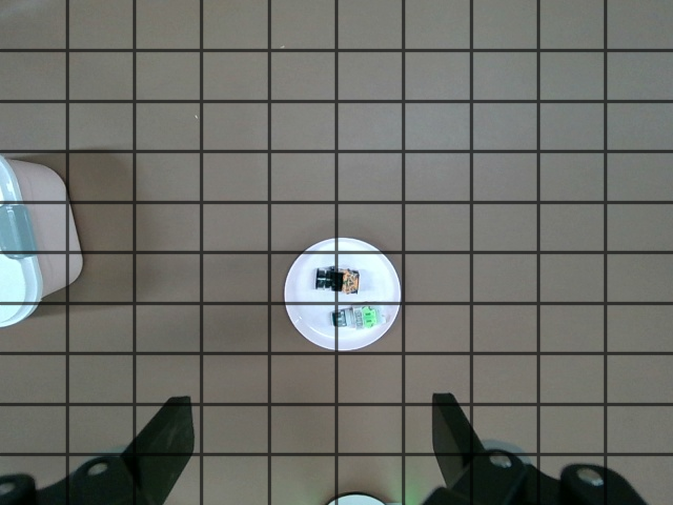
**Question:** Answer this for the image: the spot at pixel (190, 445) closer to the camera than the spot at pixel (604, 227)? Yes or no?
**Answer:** Yes.

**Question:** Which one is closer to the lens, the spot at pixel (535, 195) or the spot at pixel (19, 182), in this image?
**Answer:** The spot at pixel (19, 182).

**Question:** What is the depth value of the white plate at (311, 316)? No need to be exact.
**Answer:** 66 centimeters.

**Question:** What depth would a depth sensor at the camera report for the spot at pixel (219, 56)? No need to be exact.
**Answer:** 61 centimeters.

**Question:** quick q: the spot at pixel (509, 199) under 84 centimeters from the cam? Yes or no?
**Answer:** Yes.

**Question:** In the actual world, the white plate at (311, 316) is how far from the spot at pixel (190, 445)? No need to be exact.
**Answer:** 52 centimeters.

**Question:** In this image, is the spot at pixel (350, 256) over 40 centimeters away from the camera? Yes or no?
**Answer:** Yes.

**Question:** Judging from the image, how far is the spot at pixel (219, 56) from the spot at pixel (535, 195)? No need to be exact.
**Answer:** 53 centimeters.

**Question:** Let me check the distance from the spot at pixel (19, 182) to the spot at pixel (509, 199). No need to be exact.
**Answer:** 69 centimeters.

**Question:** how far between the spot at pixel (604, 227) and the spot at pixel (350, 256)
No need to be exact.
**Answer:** 40 centimeters.

